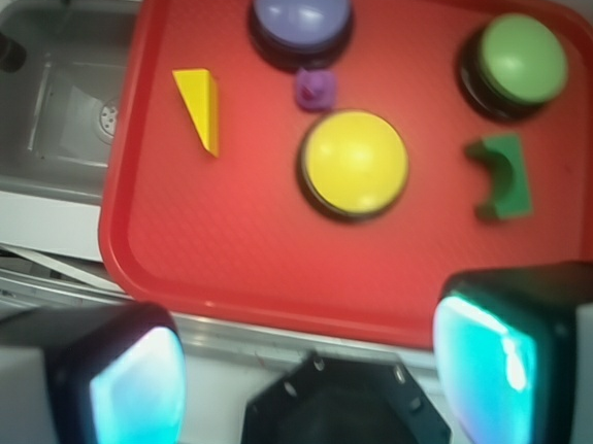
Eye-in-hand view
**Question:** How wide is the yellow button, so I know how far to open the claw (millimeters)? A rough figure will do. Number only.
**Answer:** 76

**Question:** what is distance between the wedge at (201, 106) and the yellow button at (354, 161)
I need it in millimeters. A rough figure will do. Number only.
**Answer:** 116

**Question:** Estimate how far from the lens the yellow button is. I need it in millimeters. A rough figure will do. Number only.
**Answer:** 242

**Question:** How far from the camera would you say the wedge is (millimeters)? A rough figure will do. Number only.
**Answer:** 241

